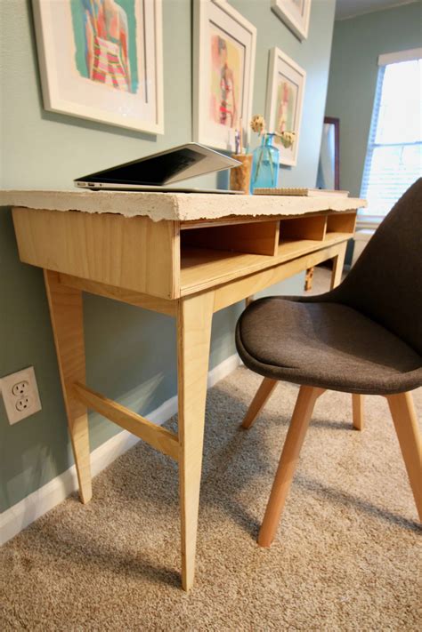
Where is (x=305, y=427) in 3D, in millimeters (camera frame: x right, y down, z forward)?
(209, 245, 723)

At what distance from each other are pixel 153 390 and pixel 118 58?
92 cm

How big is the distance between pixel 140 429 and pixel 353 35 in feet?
13.4

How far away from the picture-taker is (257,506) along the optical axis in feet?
2.94

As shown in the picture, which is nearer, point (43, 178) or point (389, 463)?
point (43, 178)

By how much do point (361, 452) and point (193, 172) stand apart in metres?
1.02

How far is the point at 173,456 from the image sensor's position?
1.95 feet

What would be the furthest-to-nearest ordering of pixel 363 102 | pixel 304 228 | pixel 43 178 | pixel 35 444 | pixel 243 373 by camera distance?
pixel 363 102 > pixel 243 373 > pixel 304 228 > pixel 35 444 > pixel 43 178

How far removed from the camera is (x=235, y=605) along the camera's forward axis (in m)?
0.67

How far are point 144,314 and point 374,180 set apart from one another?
3.36m

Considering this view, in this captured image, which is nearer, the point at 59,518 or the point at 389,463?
the point at 59,518

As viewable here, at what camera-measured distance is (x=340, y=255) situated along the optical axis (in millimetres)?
1285

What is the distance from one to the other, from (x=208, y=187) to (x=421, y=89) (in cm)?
311

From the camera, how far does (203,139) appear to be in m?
1.02

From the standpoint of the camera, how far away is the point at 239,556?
0.77 meters

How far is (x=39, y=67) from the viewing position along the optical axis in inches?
24.2

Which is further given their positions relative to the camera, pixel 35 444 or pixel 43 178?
pixel 35 444

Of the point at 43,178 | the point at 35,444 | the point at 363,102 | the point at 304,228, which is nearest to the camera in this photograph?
the point at 43,178

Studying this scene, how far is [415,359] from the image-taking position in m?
0.71

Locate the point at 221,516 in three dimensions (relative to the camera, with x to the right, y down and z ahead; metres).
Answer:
(0.03, 0.53, 0.87)

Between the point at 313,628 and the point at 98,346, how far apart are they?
30.5 inches

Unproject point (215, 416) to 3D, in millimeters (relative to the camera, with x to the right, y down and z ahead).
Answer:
(19, 384, 1251)

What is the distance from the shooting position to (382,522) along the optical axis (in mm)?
861
